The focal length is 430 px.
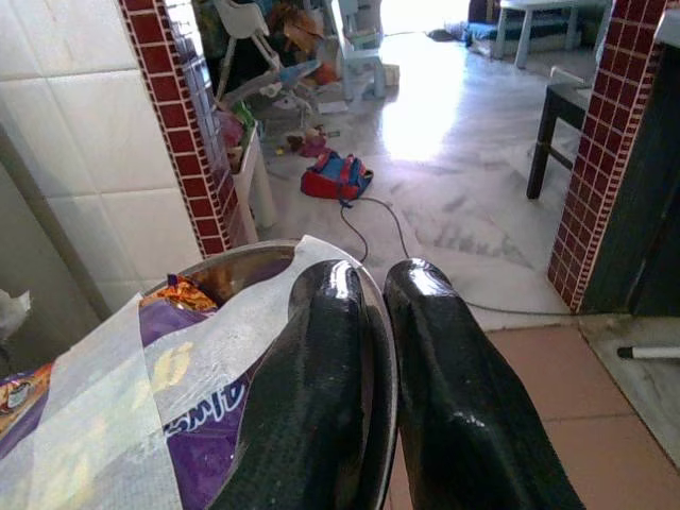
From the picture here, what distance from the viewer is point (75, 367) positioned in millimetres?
145

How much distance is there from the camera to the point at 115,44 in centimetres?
69.4

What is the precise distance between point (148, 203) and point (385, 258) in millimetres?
726

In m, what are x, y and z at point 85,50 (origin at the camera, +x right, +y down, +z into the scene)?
(-0.411, -0.321, 0.698)

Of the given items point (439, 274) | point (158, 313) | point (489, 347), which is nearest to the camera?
point (489, 347)

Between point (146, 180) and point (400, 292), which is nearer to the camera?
point (400, 292)

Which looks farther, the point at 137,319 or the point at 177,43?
the point at 177,43

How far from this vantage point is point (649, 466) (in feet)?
2.599

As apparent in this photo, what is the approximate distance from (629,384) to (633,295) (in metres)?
0.234

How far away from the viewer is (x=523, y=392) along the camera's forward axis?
0.064 metres

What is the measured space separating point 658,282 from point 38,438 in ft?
3.974

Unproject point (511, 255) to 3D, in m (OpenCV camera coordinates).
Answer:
(0.517, 0.019, 1.302)

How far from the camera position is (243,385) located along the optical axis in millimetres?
108

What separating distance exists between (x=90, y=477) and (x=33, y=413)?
1.90 inches

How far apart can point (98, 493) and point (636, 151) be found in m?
1.011

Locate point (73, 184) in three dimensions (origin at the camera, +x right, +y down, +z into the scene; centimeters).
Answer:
(-51.8, -12.6, 84.0)

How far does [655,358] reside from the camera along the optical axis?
3.185 feet

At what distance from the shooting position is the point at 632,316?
3.529 feet

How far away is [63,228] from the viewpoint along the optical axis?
35.12 inches

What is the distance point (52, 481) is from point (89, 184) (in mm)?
864

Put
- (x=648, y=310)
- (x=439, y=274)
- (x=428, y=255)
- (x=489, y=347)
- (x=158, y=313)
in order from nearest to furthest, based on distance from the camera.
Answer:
1. (x=489, y=347)
2. (x=439, y=274)
3. (x=158, y=313)
4. (x=648, y=310)
5. (x=428, y=255)

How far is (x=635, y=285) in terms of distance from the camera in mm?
1032

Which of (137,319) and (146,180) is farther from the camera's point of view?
(146,180)
